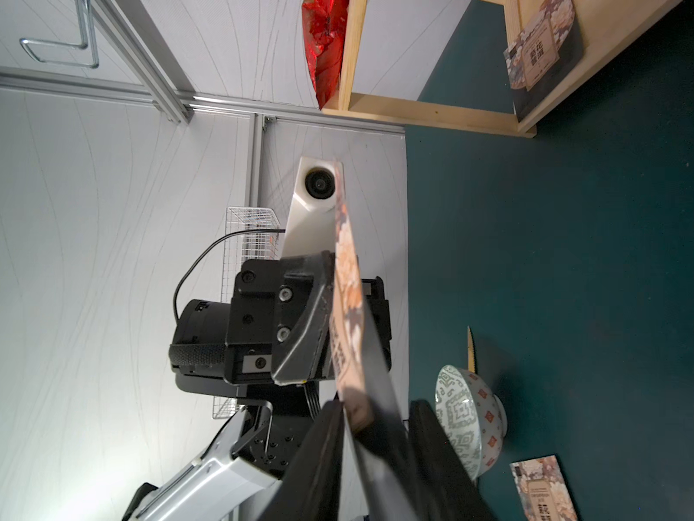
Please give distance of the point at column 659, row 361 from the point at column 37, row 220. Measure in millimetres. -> 1044 mm
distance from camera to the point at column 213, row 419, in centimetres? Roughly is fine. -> 69 cm
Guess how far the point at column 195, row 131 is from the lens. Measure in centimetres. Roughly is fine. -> 76 cm
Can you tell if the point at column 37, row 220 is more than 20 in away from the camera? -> yes
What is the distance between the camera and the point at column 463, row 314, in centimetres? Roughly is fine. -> 42 cm
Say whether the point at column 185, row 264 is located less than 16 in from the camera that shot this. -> no
